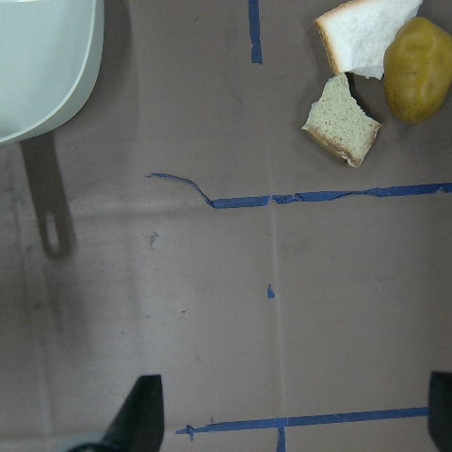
Can you tell me how I should move the hand, sideways, vertically and forward or back, to get to the white dustpan seen at 28,54? [millimetres] Roughly is fine. -> 240 to the left, 195 up and 287 forward
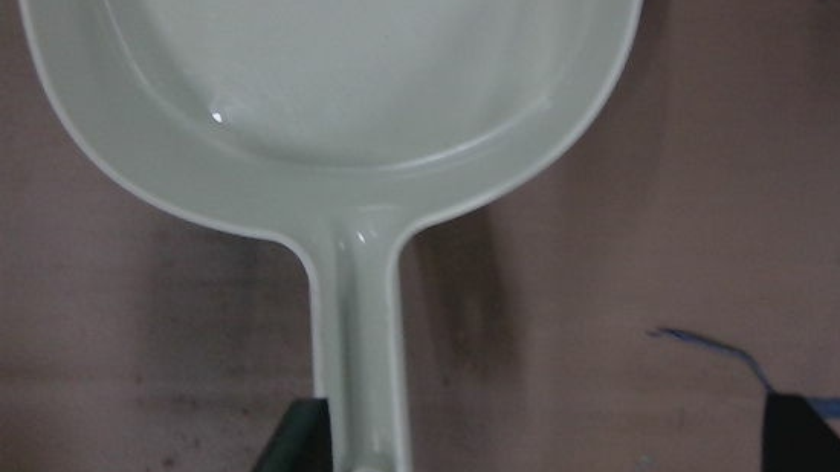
Can you tell me how I should move the hand, sideways, vertically and forward or back, to get to the white dustpan seen at 324,19? [millimetres] Roughly is fine. -> 82 to the left, 99 up and 145 forward
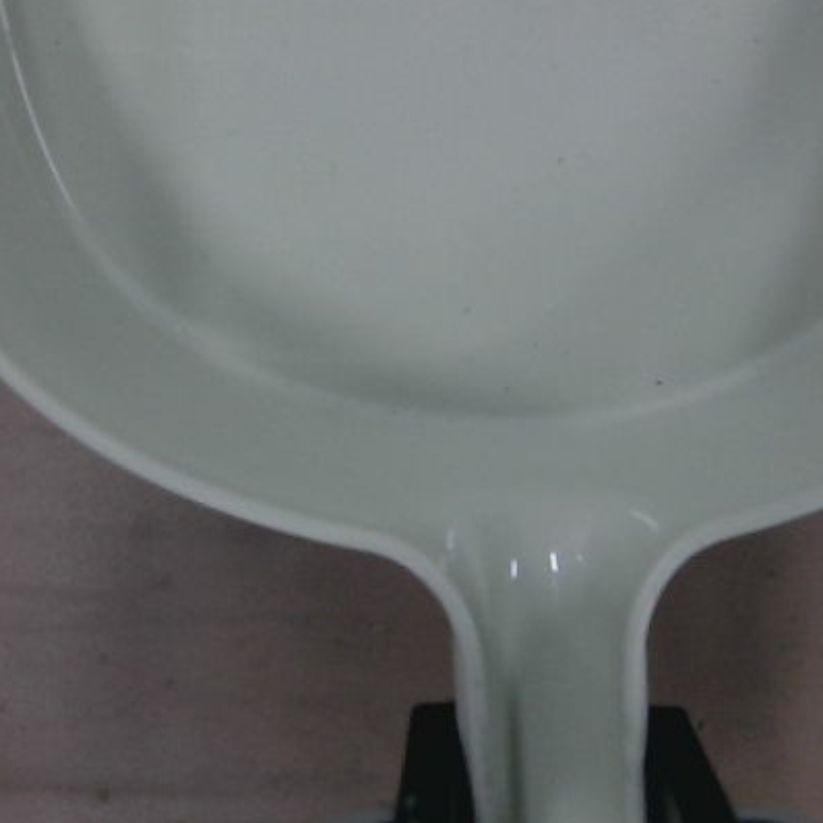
Can you tell me how I should move the hand, sideways, vertically and forward or back, to get to the pan seen at 524,263? [millimetres] Roughly is fine. -> 2 to the left, 86 up and 58 forward
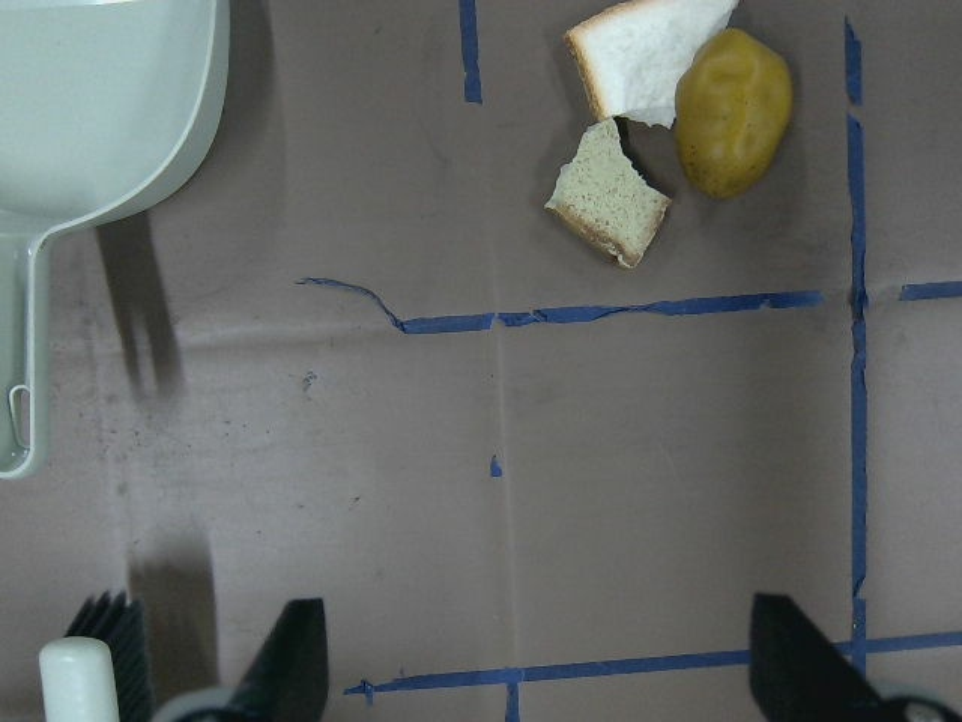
Can you tell me how I should move the hand, sideways, vertically and forward or back, to get to the white dustpan seen at 111,86? [millimetres] Roughly is fine. -> 240 to the left, 195 up and 287 forward
